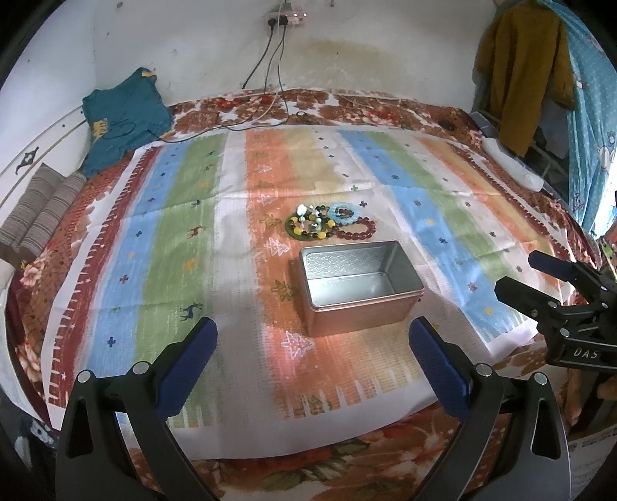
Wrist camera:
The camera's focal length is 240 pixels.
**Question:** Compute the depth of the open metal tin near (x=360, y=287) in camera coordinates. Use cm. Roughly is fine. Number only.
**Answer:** 34

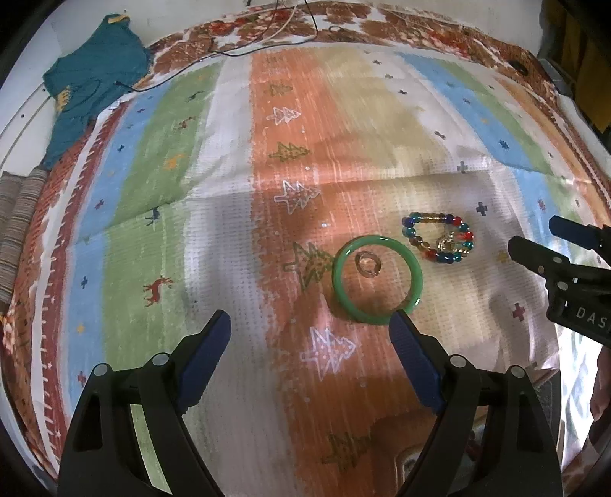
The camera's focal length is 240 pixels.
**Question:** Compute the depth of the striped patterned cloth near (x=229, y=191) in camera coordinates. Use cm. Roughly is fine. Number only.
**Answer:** 21

